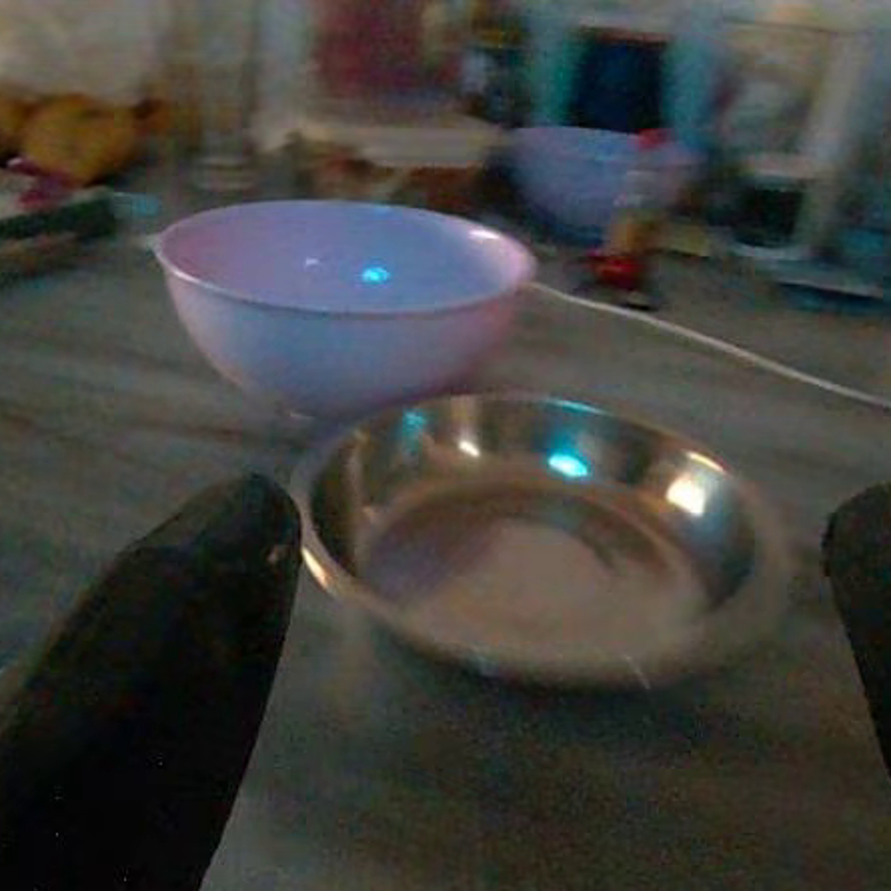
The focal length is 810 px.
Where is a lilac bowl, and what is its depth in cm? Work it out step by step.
Location: (291, 335)
Opposite edges: (177, 309), (515, 309)
Size in pixels = 515 − 177 = 338 px
True size ≈ 11.5 cm
Depth = focal length × true size / size in pixels = 810 × 11.5 / 338 = 27.6 cm
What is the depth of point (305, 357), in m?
0.257
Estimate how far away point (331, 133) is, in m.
0.504
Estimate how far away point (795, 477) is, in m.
0.304
